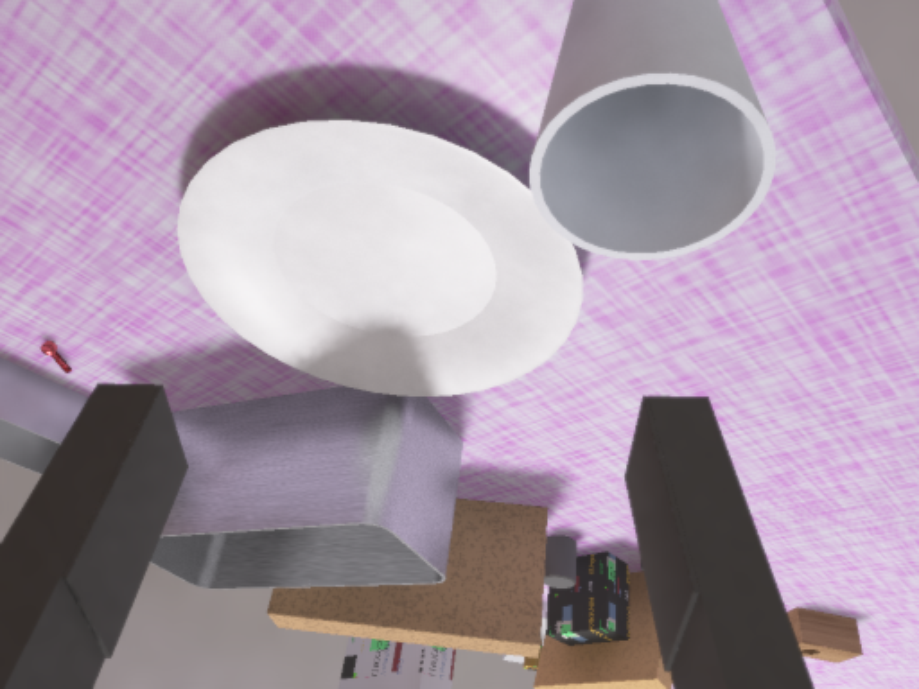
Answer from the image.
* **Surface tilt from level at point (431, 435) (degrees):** 90°
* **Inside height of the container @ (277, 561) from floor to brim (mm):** 97 mm
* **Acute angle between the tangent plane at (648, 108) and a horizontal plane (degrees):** 84°
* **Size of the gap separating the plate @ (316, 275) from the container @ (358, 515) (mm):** 9 mm
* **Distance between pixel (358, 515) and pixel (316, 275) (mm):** 140 mm
